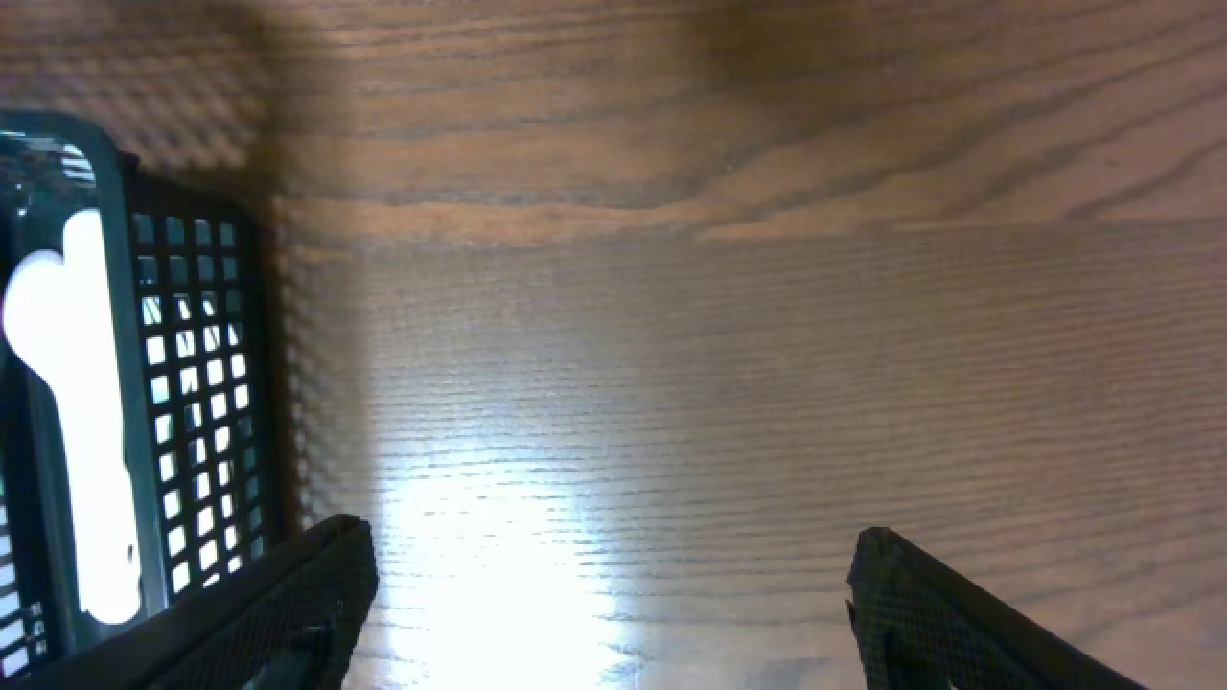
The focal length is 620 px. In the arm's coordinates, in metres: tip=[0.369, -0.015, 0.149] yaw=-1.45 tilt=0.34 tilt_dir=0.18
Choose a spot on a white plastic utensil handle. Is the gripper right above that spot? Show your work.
White plastic utensil handle: at (58, 294)
Spot straight below the gripper: (617, 392)
Error right in the picture ≈ -0.223 m
Error up in the picture ≈ 0.039 m
Picture right, in the arm's axes = (cos(yaw), sin(yaw)) = (cos(-1.45), sin(-1.45)) = (0.121, -0.993)
Picture up, in the arm's axes = (-sin(yaw), cos(yaw)) = (0.993, 0.121)
Move = error right * picture right + error up * picture up = -0.223 * (0.121, -0.993) + 0.039 * (0.993, 0.121) = (0.012, 0.226) m
New position = tip + move = (0.369, -0.015) + (0.012, 0.226) = (0.381, 0.211) m
Distance to move = sqrt(0.012^2 + 0.226^2) = 0.226 m
Lined up (within 0.02 m)? 0.226 >= 0.02, so no
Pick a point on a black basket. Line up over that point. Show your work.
Black basket: at (181, 238)
Spot straight below the gripper: (617, 392)
Error right in the picture ≈ -0.140 m
Error up in the picture ≈ 0.058 m
Picture right, in the arm's axes = (cos(yaw), sin(yaw)) = (cos(-1.45), sin(-1.45)) = (0.121, -0.993)
Picture up, in the arm's axes = (-sin(yaw), cos(yaw)) = (0.993, 0.121)
Move = error right * picture right + error up * picture up = -0.140 * (0.121, -0.993) + 0.058 * (0.993, 0.121) = (0.041, 0.146) m
New position = tip + move = (0.369, -0.015) + (0.041, 0.146) = (0.410, 0.131) m
Distance to move = sqrt(0.041^2 + 0.146^2) = 0.152 m
Lined up to begin with (within 0.02 m)? 0.152 >= 0.02, so no
